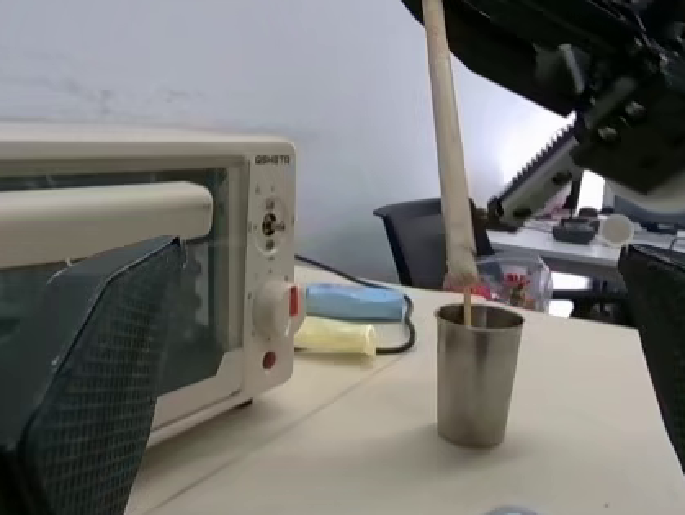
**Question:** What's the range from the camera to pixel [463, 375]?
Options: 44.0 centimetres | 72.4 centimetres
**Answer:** 44.0 centimetres

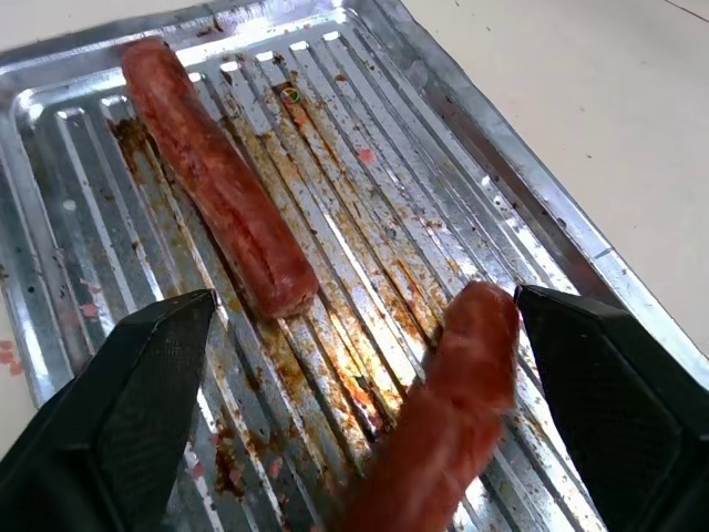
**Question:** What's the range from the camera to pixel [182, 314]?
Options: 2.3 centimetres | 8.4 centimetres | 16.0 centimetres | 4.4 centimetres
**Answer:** 8.4 centimetres

